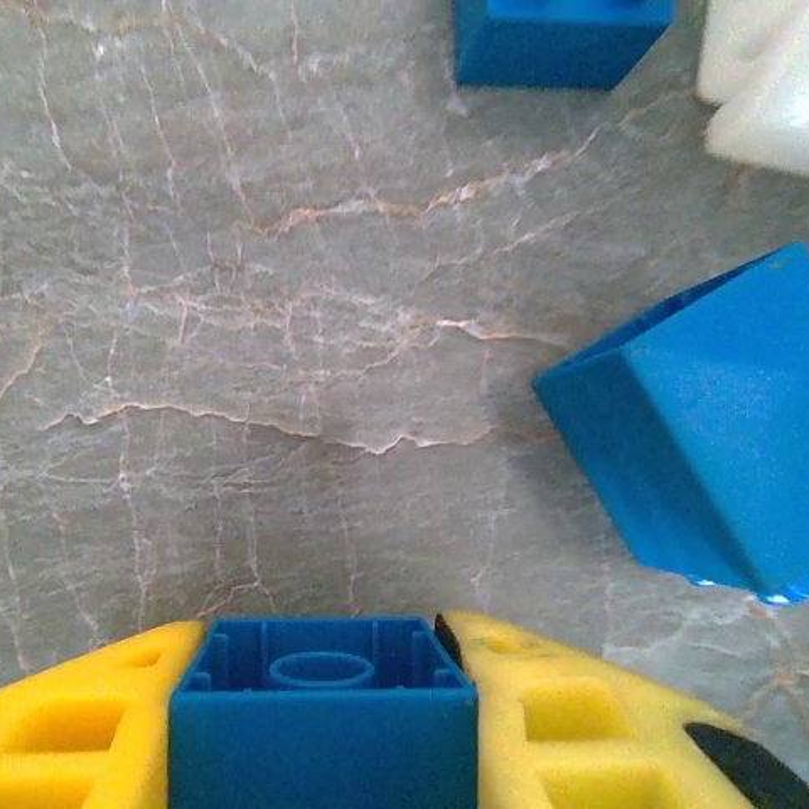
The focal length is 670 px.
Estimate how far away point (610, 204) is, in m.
0.124
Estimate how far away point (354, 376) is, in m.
0.116
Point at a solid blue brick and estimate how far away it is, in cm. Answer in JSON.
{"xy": [511, 42], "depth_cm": 11.2}
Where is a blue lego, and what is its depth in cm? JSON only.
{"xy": [294, 712], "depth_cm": 6.7}
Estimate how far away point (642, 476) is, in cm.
9.9
